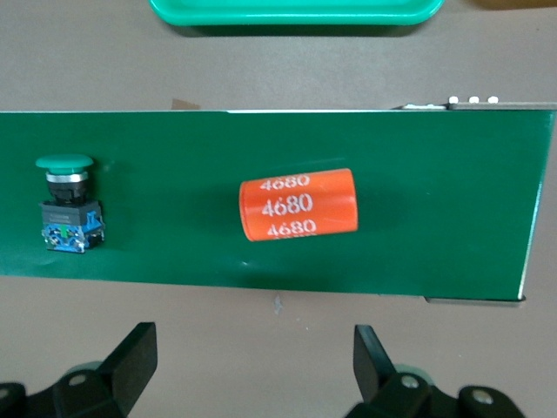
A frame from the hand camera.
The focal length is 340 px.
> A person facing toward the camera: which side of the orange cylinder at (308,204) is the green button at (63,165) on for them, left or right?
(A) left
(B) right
B
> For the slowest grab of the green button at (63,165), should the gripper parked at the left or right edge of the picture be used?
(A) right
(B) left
A
